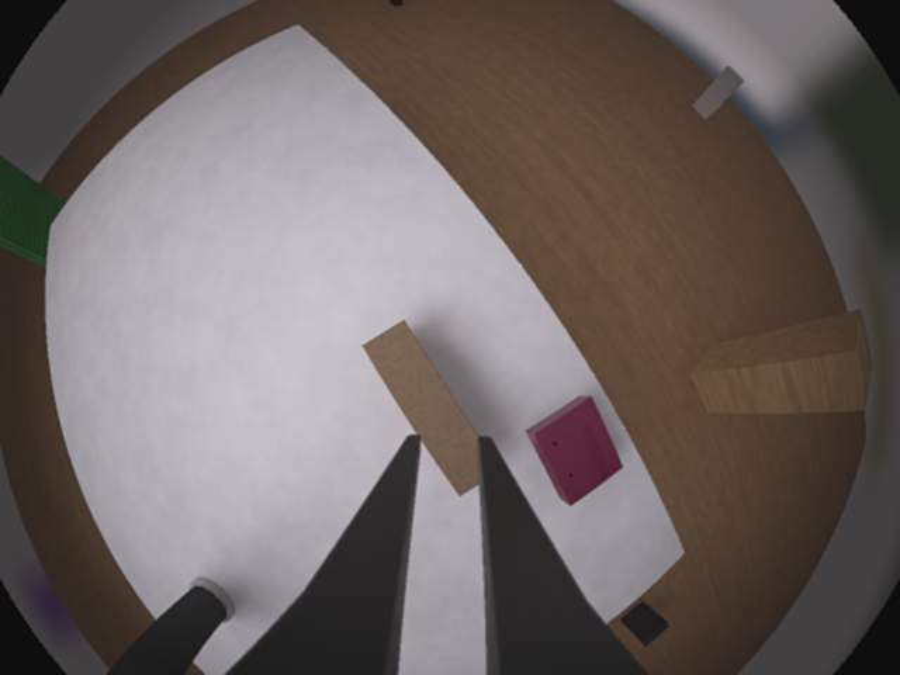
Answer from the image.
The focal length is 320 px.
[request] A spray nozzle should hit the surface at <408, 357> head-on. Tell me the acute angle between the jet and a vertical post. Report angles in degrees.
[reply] 0 deg
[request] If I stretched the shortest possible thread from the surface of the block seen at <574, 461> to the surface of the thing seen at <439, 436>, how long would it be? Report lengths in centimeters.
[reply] 5.6 cm
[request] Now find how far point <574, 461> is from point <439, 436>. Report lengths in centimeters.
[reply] 17.4 cm
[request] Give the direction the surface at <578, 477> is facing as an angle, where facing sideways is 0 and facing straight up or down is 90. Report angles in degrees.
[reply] 89 deg
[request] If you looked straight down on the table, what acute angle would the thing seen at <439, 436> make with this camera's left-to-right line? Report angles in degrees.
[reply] 57 deg
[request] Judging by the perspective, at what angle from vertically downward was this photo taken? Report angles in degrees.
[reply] 10 deg
